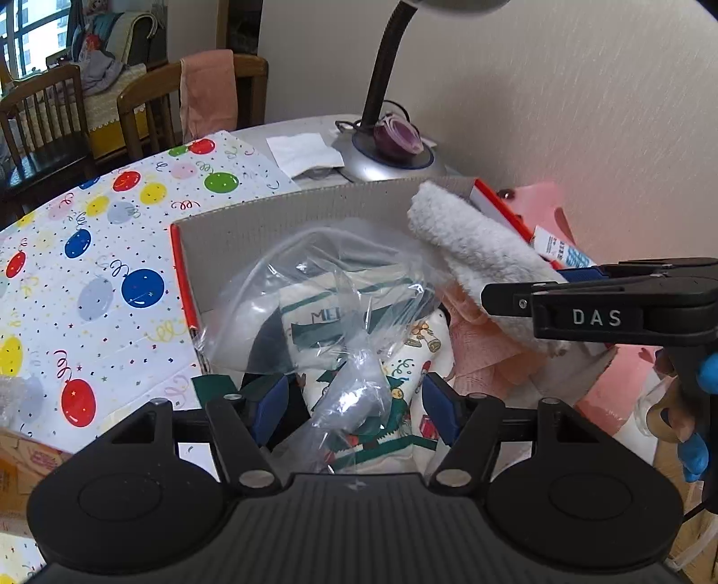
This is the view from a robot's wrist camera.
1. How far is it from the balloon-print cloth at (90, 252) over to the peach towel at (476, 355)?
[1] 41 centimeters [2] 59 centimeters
[1] 41 centimeters
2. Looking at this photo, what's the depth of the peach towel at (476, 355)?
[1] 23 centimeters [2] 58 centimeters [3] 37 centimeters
[1] 23 centimeters
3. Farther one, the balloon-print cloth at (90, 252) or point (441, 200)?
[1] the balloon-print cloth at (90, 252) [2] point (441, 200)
[1] the balloon-print cloth at (90, 252)
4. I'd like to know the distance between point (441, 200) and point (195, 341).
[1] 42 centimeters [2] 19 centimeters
[2] 19 centimeters
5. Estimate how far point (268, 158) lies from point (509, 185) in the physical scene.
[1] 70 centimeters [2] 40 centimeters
[2] 40 centimeters
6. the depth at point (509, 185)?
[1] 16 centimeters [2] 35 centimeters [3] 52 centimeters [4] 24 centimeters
[3] 52 centimeters
